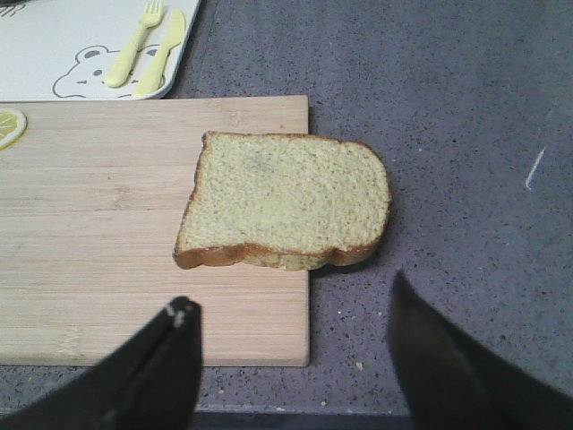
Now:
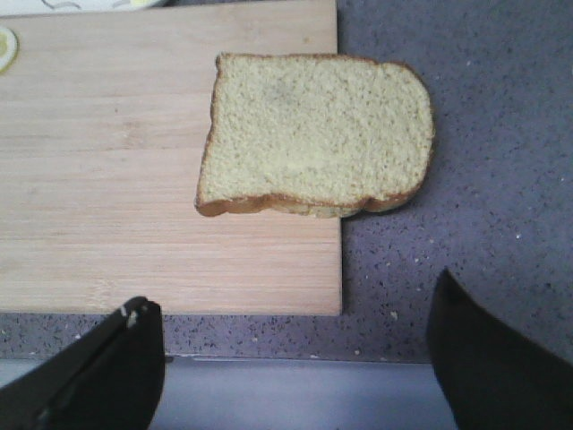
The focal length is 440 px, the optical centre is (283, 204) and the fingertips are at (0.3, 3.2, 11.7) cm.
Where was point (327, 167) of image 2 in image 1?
[296, 222]
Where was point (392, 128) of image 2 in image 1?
[354, 192]
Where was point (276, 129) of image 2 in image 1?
[252, 191]
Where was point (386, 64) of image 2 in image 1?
[348, 143]
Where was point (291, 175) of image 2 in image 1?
[263, 228]
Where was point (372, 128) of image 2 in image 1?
[337, 192]
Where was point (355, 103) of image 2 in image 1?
[322, 172]
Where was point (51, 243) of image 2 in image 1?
[29, 292]
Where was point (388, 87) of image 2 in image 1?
[350, 160]
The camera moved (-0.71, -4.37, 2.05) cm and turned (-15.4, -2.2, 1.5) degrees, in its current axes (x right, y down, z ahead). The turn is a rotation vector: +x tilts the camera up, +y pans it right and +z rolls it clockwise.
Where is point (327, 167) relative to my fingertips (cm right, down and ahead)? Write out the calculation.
Match in image 1: (296, 222)
Lens distortion: small
With the camera's turn undone = (296, 222) rotated by (15.4, 2.2, -1.5) degrees = (312, 101)
Parallax in y = 101 - 167 = -66 px
Pixels from centre = 101 - 204 = -103 px
Depth = (focal length × move down - pixels from centre × move ahead) / parallax = (440 × (-4.37) - (-103) × 2.05) / (-66) = (-1922.8 - (-211.15)) / (-66) = -1711.65 / (-66) = 25.9 cm
Right of the camera = (x - centre x) × depth / focal length = (327 - 283) × 25.9 / 440 = 2.6 cm
Down from the camera = (y - centre y) × depth / focal length = (167 - 204) × 25.9 / 440 = -2.2 cm
Offset = (right, down, depth) - fingertips = (2.6, -2.2, 25.9) - (0.3, 3.2, 11.7) = (2.3, -5.4, 14.2) cm
Would closing now pinch that exact spot? no
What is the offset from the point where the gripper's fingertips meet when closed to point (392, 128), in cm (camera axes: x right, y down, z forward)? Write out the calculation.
Match in image 1: (354, 192)
Lens distortion: small
With the camera's turn undone = (354, 192) rotated by (15.4, 2.2, -1.5) degrees = (373, 67)
Parallax in y = 67 - 128 = -61 px
Pixels from centre = 67 - 204 = -137 px
Depth = (focal length × move down - pixels from centre × move ahead) / parallax = (440 × (-4.37) - (-137) × 2.05) / (-61) = (-1922.8 - (-280.85)) / (-61) = -1641.95 / (-61) = 26.9 cm
Right of the camera = (x - centre x) × depth / focal length = (392 - 283) × 26.9 / 440 = 6.7 cm
Down from the camera = (y - centre y) × depth / focal length = (128 - 204) × 26.9 / 440 = -4.6 cm
Offset = (right, down, depth) - fingertips = (6.7, -4.6, 26.9) - (0.3, 3.2, 11.7) = (6.4, -7.8, 15.2) cm
Would closing now pinch that exact spot? no
